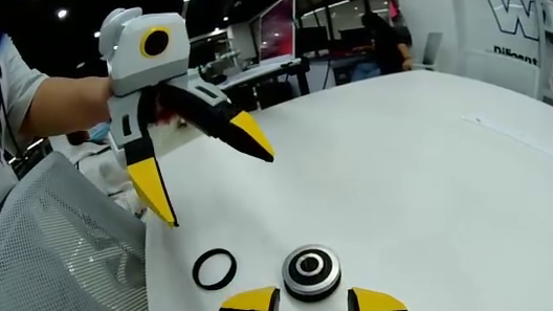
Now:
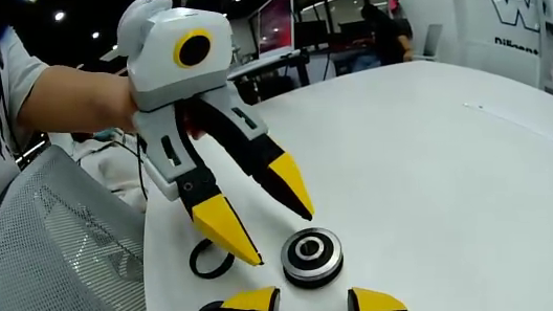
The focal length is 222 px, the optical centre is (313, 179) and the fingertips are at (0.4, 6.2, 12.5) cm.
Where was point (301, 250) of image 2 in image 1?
[301, 266]
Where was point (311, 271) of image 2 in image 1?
[311, 286]
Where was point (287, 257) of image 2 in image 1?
[288, 272]
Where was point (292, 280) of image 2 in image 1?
[293, 293]
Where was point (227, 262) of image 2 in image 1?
[230, 275]
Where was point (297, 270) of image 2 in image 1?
[298, 285]
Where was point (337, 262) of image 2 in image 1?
[336, 277]
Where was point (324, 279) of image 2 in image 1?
[323, 294]
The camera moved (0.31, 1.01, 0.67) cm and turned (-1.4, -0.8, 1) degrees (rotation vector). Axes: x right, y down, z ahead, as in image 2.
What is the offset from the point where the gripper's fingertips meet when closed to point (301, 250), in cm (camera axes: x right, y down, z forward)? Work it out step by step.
Same point in image 1: (301, 266)
Lens distortion: too large to triangulate
Depth by eye ≈ 14.4 cm
Right of the camera ≈ -0.8 cm
Down from the camera ≈ 4.8 cm
Offset = (right, down, depth) - fingertips = (-0.8, 4.8, 14.4) - (0.4, 6.2, 12.5) = (-1.2, -1.4, 1.9) cm
Between the fingers? no
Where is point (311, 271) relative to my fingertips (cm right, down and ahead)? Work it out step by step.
Same point in image 1: (311, 286)
Lens distortion: small
With the camera's turn undone = (311, 286) rotated by (1.4, 0.8, -1) degrees = (316, 279)
Parallax in y = 279 - 271 = 8 px, too small to triangulate
Depth by eye ≈ 13.1 cm
Right of the camera ≈ -0.1 cm
Down from the camera ≈ 5.8 cm
Offset = (right, down, depth) - fingertips = (-0.1, 5.8, 13.1) - (0.4, 6.2, 12.5) = (-0.5, -0.4, 0.6) cm
Between the fingers? maybe
